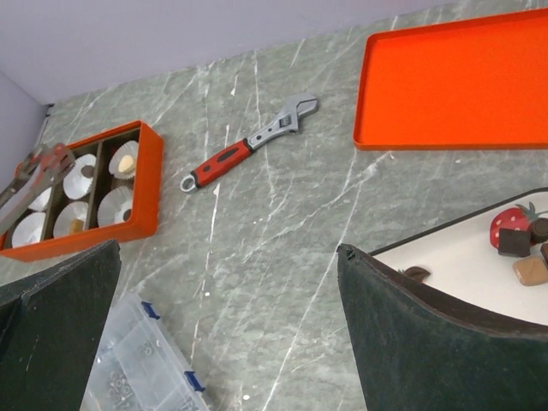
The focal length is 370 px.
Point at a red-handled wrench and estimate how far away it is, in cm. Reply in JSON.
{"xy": [301, 103], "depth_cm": 58.0}
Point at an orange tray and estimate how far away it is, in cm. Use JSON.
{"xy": [481, 83], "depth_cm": 48.1}
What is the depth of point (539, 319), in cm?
36.0
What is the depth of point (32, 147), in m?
0.918
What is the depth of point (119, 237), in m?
0.610
